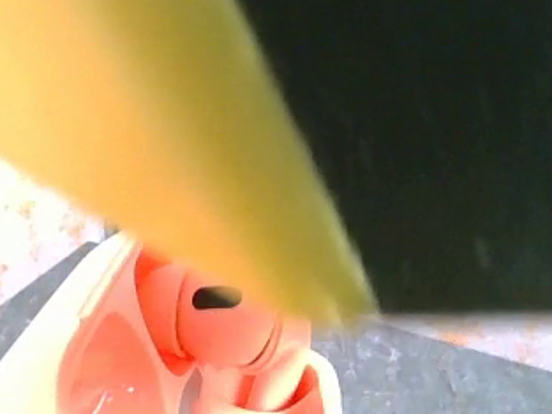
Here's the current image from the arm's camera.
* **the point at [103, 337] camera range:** 0.066m.
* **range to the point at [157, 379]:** 0.073m.
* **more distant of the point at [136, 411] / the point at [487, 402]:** The point at [487, 402].
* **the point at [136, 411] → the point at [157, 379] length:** 0.007m.
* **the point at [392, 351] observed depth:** 0.657m.
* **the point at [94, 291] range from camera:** 0.068m.
